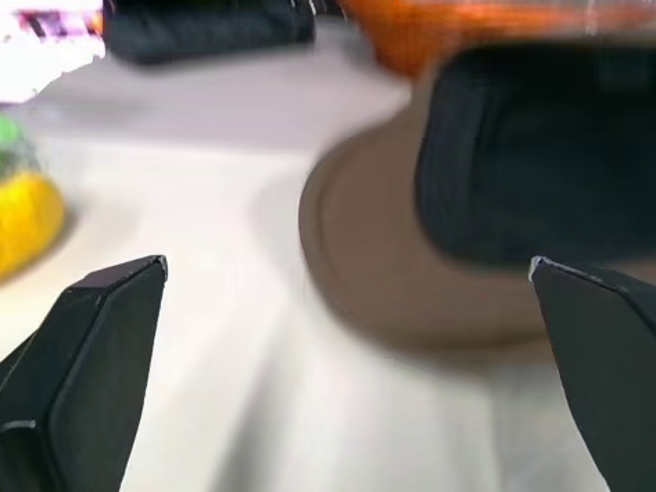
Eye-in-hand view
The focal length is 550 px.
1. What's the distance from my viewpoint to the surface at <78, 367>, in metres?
0.064 metres
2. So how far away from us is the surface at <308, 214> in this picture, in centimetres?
22.2 centimetres
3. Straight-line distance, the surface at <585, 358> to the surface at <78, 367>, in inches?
3.0 inches
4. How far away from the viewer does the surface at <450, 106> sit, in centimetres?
26.6 centimetres
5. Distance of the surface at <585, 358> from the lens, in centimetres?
8.9 centimetres
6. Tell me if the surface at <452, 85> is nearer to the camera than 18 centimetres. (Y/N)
N
